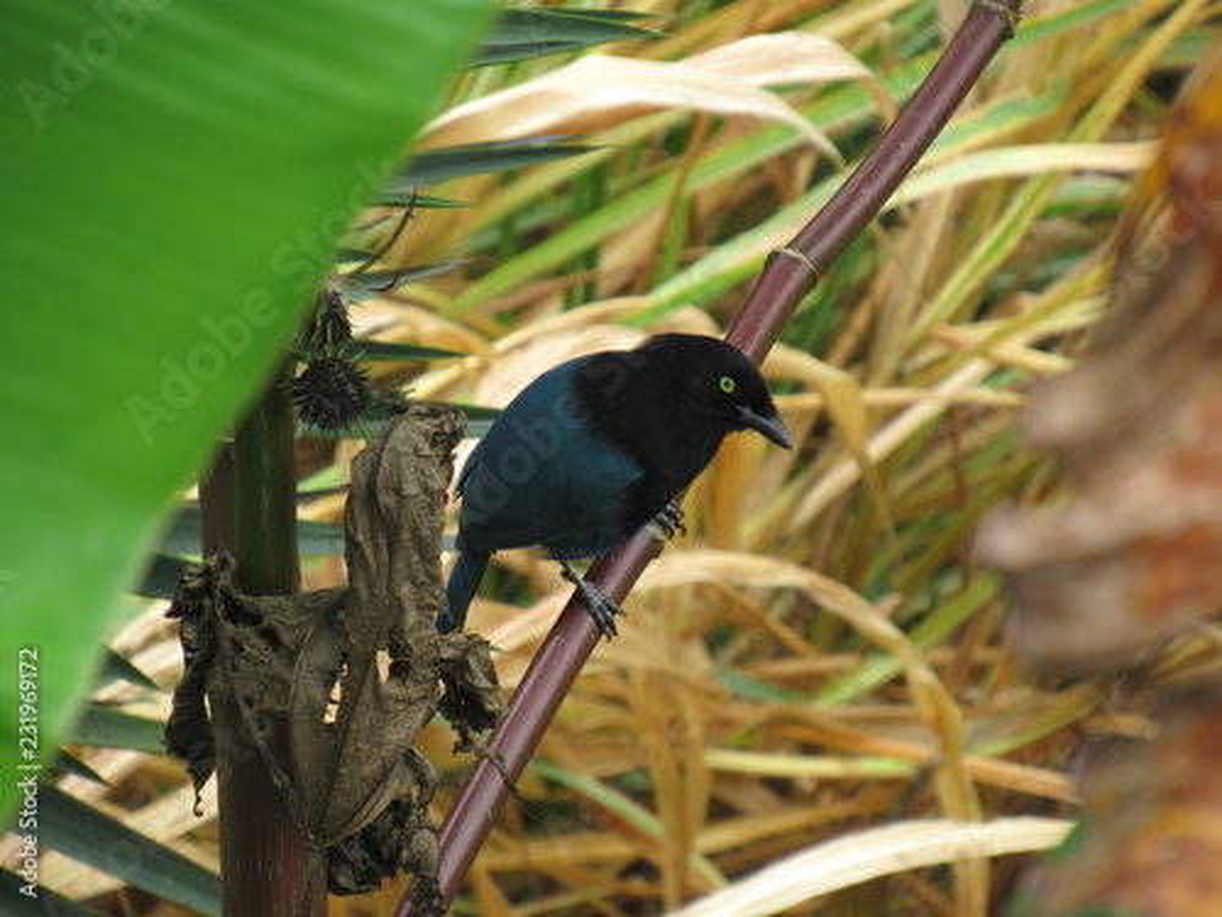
<question>Find the distance between the dry brown leaf at pixel [648, 94] and the black bird at pixel [602, 456]. [meters]</question>
<answer>It's about 0.26 m.</answer>
<question>How far back from the lens is the dry brown leaf at pixel [648, 94]? [meters]</question>
<answer>About 1.47 m.</answer>
<question>What's the depth to the black bird at pixel [602, 456]? [meters]</question>
<answer>About 1.62 m from the camera.</answer>
